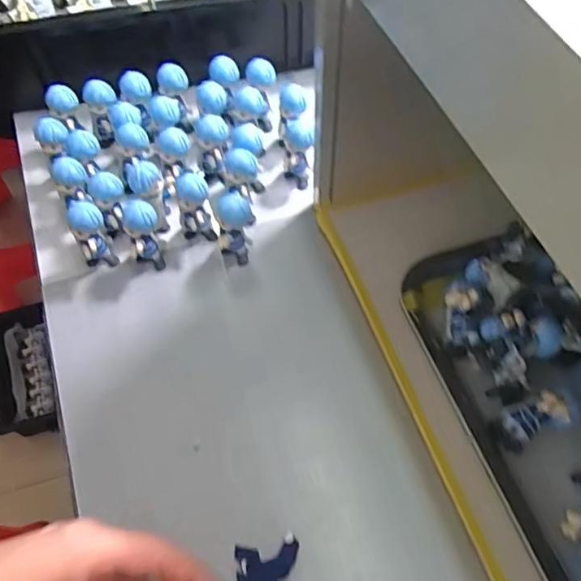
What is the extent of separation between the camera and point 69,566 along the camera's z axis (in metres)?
0.218

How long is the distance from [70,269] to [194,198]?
0.131 meters

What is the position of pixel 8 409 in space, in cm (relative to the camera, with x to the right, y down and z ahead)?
(-66.6, 28.3, 121.7)

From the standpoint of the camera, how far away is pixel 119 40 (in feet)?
1.809

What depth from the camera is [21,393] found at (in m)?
1.216

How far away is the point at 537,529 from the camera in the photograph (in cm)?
32.6

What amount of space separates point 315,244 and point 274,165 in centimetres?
12.7

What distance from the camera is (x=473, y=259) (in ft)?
1.416

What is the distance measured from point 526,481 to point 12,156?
1.186 metres

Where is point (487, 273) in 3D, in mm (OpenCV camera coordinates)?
(153, -11, 421)

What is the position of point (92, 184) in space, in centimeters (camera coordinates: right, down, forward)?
(-16.6, -8.6, 45.9)

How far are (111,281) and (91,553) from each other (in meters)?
0.284

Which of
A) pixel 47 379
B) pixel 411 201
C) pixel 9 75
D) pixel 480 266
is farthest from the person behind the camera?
pixel 47 379

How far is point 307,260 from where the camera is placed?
1.512ft

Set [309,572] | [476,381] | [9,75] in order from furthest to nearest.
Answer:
[9,75] > [476,381] > [309,572]

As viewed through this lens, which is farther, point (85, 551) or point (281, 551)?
point (281, 551)

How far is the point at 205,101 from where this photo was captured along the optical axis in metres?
0.515

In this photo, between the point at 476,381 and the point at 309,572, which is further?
the point at 476,381

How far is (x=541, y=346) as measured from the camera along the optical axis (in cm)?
36.7

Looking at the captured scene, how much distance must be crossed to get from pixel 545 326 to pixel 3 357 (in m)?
1.220

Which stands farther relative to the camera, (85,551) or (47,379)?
(47,379)

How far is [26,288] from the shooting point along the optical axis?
1.267 metres

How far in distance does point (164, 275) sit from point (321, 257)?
0.137 metres
